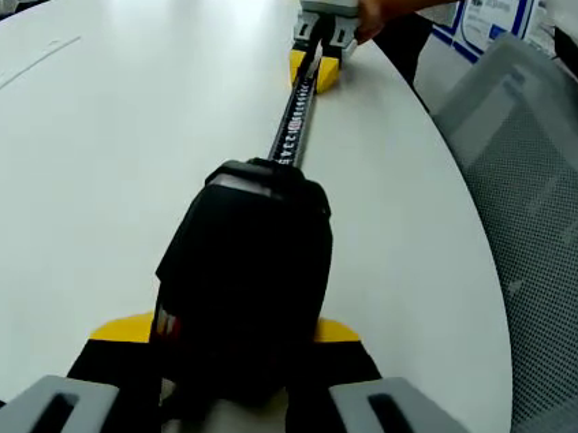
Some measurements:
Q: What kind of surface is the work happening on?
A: It is happening on a smooth white tabletop with a curved edge.
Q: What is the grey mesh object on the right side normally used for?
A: It looks like the back of a chair, which supports a person's back while they sit.
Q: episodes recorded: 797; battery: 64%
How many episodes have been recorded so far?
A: 797 episodes
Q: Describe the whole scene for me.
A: A gripper with yellow-tipped fingers is at the bottom of the view, with a black object between them, over a white table. A dark tape with white markings stretches from it toward another grey and yellow gripper, near someone's hand. A grey mesh chair back is on the right.
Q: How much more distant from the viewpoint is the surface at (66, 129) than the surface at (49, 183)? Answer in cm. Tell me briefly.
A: The gap is 3.6 centimetres.
